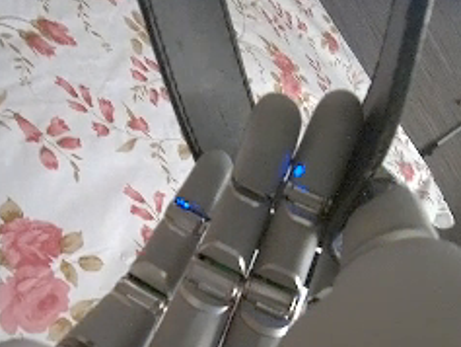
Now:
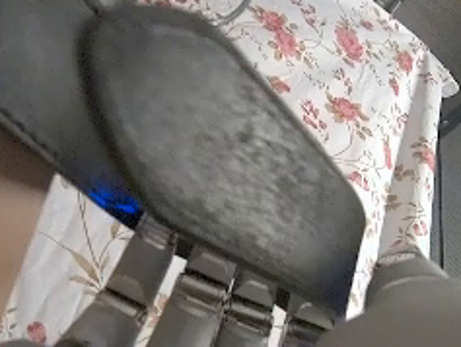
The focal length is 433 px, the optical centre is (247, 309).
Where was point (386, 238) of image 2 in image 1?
hidden
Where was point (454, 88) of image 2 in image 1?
[448, 221]
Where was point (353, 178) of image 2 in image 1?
hidden
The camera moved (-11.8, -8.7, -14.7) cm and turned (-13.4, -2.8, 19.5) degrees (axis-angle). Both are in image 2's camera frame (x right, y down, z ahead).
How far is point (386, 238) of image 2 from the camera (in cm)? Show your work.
In image 1: hidden, so can't triangulate
Depth by eye ≈ 79.2 cm
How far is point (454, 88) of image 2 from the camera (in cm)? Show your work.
In image 1: (448, 221)
Lens distortion: small, but non-square pixels can throw off triangulation
Depth by eye ≈ 114.2 cm
